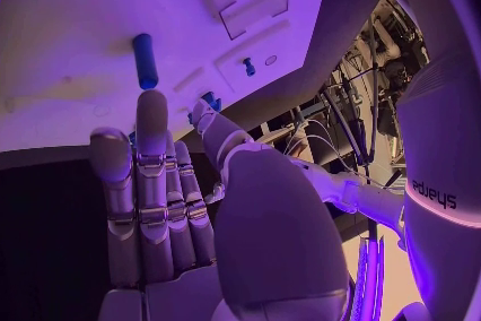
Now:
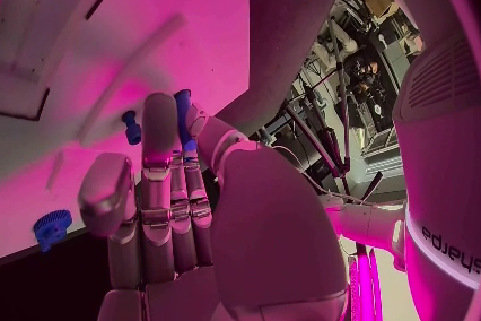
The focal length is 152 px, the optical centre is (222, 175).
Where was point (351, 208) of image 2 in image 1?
[368, 187]
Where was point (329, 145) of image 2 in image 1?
[357, 134]
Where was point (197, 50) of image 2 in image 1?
[286, 38]
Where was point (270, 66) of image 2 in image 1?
[318, 54]
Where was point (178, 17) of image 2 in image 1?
[286, 22]
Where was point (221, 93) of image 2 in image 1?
[287, 65]
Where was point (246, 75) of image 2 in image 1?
[304, 54]
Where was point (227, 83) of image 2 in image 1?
[292, 59]
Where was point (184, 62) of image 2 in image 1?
[279, 42]
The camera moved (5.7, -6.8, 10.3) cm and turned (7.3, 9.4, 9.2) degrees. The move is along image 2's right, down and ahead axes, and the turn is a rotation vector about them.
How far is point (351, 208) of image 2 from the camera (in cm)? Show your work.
In image 1: (368, 187)
Lens distortion: too large to triangulate
Depth by eye ≈ 34.6 cm
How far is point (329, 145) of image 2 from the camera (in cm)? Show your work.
In image 1: (357, 134)
Lens distortion: too large to triangulate
Depth by eye ≈ 57.4 cm
